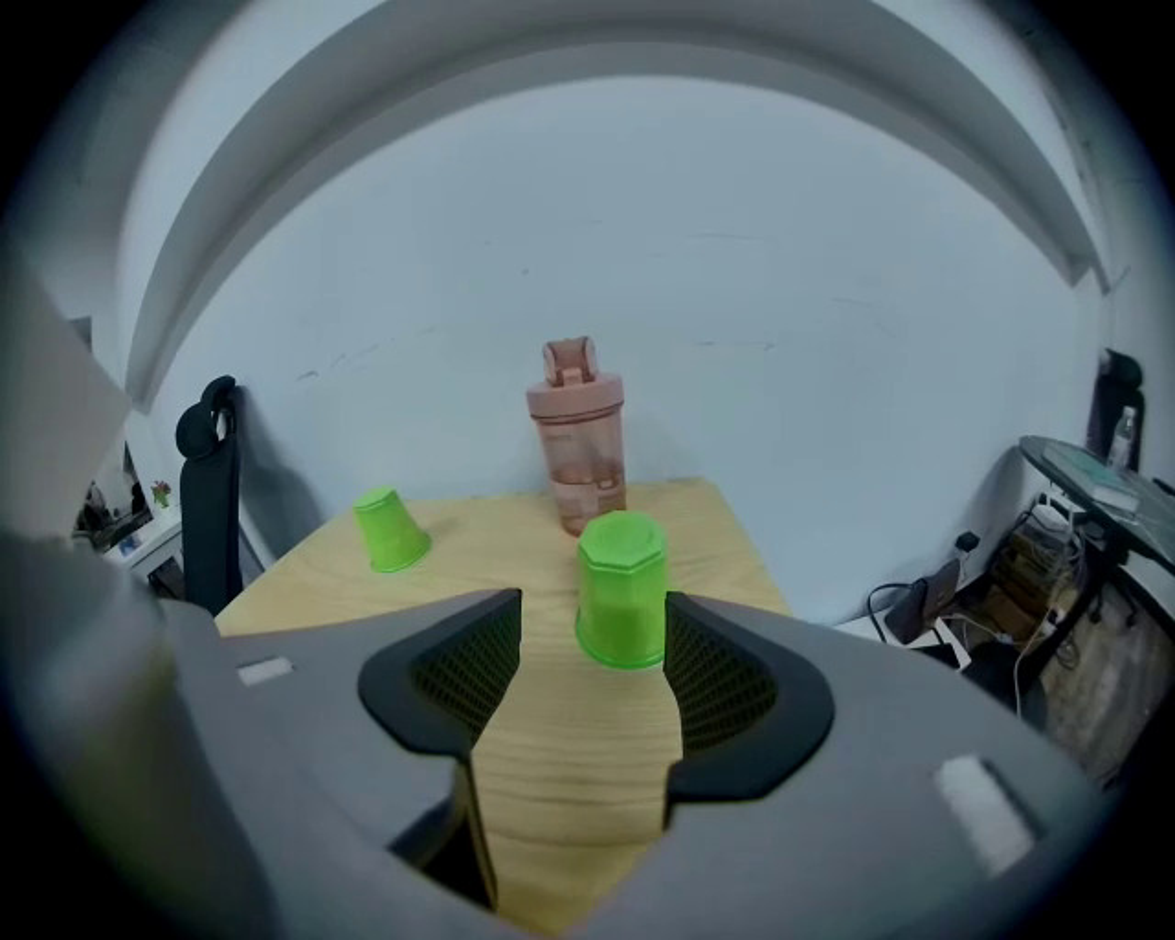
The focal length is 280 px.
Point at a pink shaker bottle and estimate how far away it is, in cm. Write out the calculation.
Pixel: (579, 439)
Endpoints: (541, 444), (621, 422)
Span in the image = sqrt((621 - 541)**2 + (444 - 422)**2) = 83 px
Actual span ~ 7.1 cm
Depth = focal length * actual span / span in the image = 280 * 7.1 / 83 = 24.0 cm
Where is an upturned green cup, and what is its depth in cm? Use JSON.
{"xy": [621, 588], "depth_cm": 12.8}
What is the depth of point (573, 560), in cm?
23.8
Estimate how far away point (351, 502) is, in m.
0.459
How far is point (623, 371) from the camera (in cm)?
34.1
